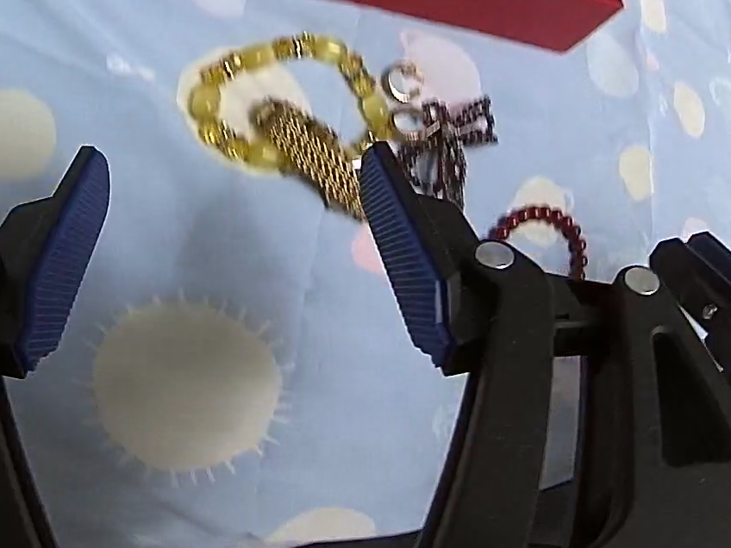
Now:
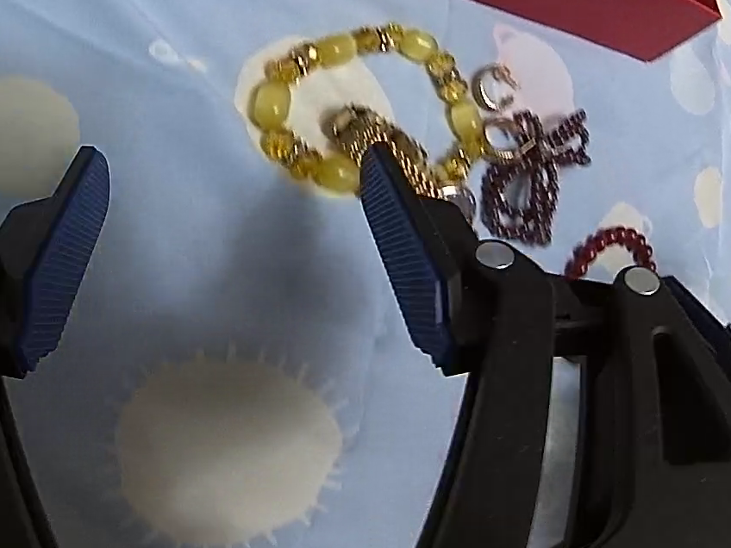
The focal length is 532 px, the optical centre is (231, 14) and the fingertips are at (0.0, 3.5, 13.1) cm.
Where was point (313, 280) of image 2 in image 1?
[247, 242]
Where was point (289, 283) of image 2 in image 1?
[226, 245]
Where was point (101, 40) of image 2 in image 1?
[71, 59]
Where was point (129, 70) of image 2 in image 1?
[93, 81]
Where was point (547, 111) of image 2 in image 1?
[455, 99]
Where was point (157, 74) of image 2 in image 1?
[114, 83]
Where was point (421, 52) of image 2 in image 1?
[332, 55]
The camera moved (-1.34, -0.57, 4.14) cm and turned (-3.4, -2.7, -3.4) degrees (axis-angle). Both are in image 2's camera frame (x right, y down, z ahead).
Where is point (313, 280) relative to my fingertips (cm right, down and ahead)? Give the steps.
Same point in image 1: (247, 242)
Lens distortion: too large to triangulate
Depth: about 13.1 cm
Right of the camera: about 2.2 cm
Down from the camera: about 7.3 cm
Offset = (right, down, depth) - fingertips = (2.2, 7.3, 13.1) - (0.0, 3.5, 13.1) = (2.2, 3.8, 0.0) cm
Would closing now pinch that exact spot? no
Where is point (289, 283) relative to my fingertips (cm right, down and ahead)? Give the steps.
Same point in image 1: (226, 245)
Lens distortion: too large to triangulate
Depth: about 13.0 cm
Right of the camera: about 1.6 cm
Down from the camera: about 7.3 cm
Offset = (right, down, depth) - fingertips = (1.6, 7.3, 13.0) - (0.0, 3.5, 13.1) = (1.6, 3.8, -0.1) cm
Would closing now pinch that exact spot? no
